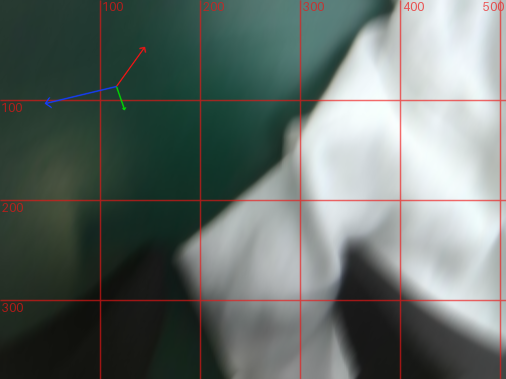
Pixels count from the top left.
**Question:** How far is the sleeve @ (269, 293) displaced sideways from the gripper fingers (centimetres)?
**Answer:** 0.4 cm to the right, approximately.

